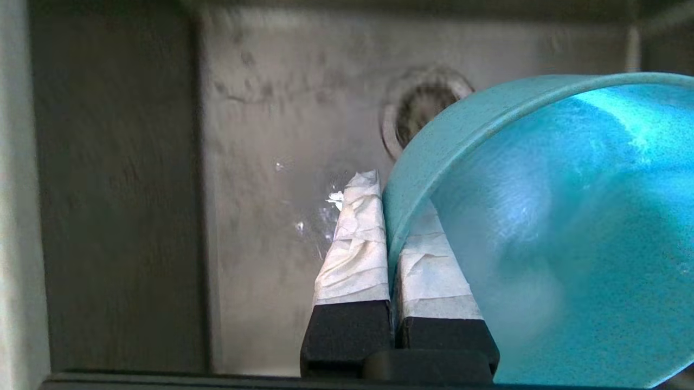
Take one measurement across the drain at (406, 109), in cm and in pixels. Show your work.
Actual size ~ 10.3 cm
Edges: (381, 132), (451, 70)
Apparent size = sqrt((451 - 381)**2 + (132 - 70)**2) = 94 px
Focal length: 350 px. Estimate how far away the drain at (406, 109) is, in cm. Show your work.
Depth = focal length * actual size / apparent size = 350 * 10.3 / 94 = 38.4 cm
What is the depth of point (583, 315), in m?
0.17
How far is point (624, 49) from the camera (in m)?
0.40
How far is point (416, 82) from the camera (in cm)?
37.7
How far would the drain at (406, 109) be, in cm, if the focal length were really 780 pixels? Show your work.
Depth = focal length * actual size / apparent size = 780 * 10.3 / 94 = 85.5 cm
